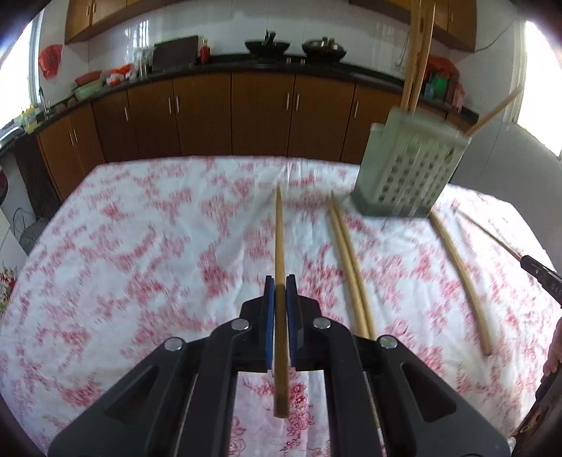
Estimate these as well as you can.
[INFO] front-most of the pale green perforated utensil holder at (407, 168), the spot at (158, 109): the pale green perforated utensil holder at (407, 168)
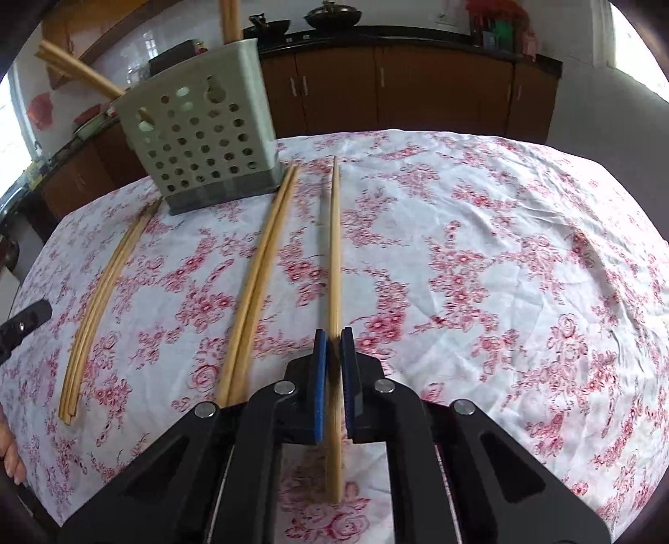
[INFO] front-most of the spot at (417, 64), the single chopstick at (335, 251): the single chopstick at (335, 251)
